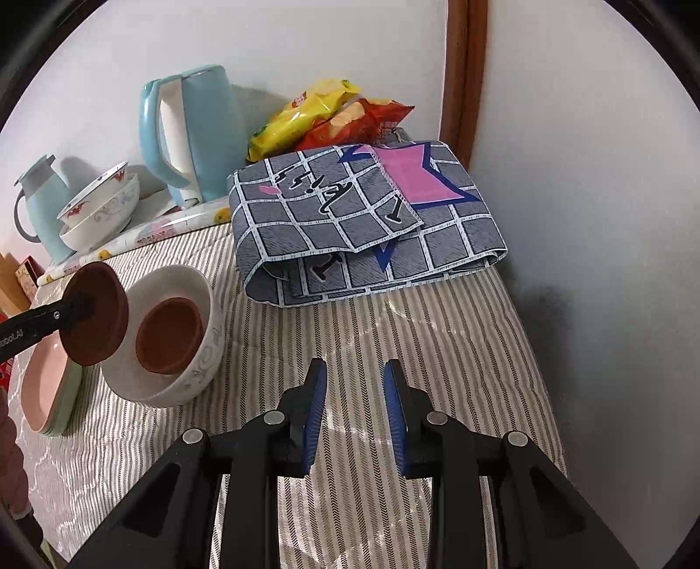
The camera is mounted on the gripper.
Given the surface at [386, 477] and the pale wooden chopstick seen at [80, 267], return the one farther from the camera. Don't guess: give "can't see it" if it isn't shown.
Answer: can't see it
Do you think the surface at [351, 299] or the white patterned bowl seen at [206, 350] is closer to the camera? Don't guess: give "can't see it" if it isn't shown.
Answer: white patterned bowl seen at [206, 350]
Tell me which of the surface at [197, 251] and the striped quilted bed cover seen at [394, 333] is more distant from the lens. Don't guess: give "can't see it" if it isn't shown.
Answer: surface at [197, 251]
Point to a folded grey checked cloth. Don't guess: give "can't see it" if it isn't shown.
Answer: [363, 219]
